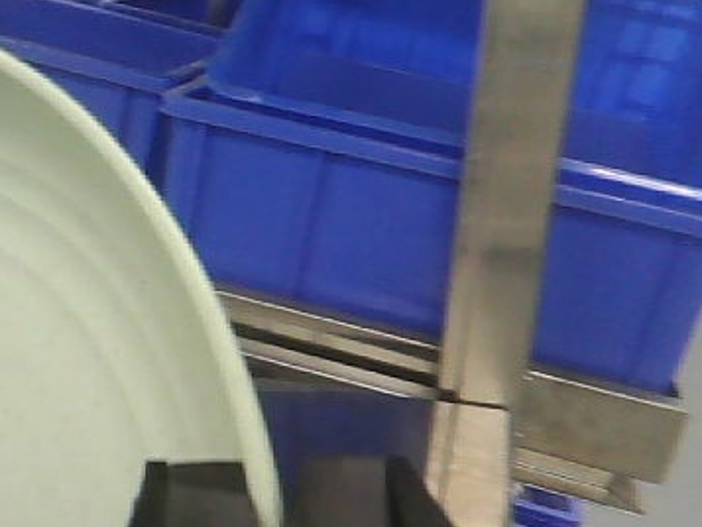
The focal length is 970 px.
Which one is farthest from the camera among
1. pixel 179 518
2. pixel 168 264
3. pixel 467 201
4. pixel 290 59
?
pixel 290 59

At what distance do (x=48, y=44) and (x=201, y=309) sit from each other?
41.16 inches

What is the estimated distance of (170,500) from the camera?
103mm

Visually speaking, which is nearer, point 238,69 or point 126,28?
point 238,69

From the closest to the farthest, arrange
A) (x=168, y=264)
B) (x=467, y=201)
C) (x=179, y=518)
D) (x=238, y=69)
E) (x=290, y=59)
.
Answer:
(x=179, y=518) → (x=168, y=264) → (x=467, y=201) → (x=238, y=69) → (x=290, y=59)

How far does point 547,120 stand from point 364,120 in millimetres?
163

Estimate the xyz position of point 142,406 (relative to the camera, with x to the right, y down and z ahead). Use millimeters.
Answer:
(-33, 23, 151)

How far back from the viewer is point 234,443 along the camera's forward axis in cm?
13.5

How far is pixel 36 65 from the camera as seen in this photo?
856mm

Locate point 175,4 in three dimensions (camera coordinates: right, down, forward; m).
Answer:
(-0.246, -0.364, 1.348)

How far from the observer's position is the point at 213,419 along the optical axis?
0.461 feet

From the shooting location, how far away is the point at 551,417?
0.775m

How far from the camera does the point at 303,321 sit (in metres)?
0.782

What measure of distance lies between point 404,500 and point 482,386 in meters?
0.632

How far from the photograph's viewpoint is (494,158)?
2.223ft

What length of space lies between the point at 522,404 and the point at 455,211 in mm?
157

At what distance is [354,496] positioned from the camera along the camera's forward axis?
0.104 meters

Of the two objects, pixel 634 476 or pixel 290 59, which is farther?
pixel 290 59

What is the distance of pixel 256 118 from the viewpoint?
2.504ft

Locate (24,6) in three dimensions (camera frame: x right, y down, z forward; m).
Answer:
(-0.374, -0.295, 1.091)

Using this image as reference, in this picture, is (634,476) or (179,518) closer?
(179,518)

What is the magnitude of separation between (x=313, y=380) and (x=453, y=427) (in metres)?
0.126

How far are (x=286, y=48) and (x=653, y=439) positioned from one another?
496 millimetres
